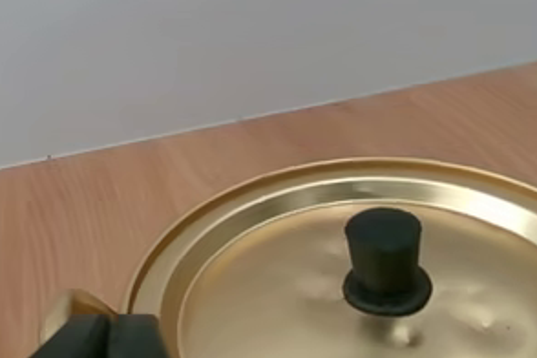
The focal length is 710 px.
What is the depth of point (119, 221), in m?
0.42
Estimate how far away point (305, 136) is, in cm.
48.3
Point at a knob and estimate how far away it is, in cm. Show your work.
Position in the image: (386, 285)
Edge pixels: (387, 209), (387, 315)
Size in the image = 315 − 209 = 106 px
Real size ≈ 3.2 cm
Depth = focal length × real size ÷ size in the image = 710 × 3.2 ÷ 106 = 21.4 cm
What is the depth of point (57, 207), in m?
0.44
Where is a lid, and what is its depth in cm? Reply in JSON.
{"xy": [426, 340], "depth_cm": 20.4}
